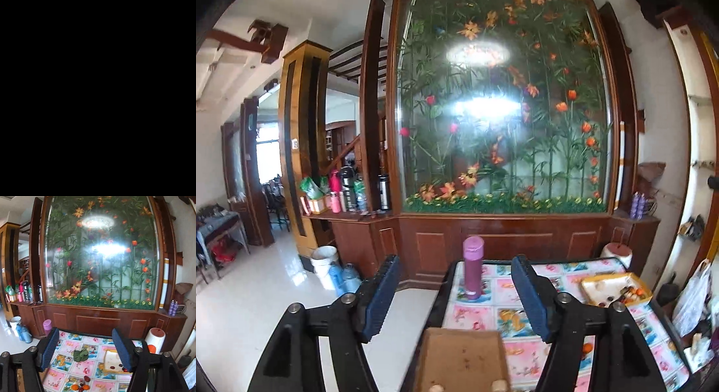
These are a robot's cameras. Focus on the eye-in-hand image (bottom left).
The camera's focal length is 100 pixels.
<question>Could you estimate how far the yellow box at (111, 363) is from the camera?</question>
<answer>It's about 0.543 m away.</answer>
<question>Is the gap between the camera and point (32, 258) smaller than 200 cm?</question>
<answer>yep</answer>
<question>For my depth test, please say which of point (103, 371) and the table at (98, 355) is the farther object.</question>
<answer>The table at (98, 355) is further.</answer>
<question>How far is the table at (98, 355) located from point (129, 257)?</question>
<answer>Around 1.239 m.</answer>
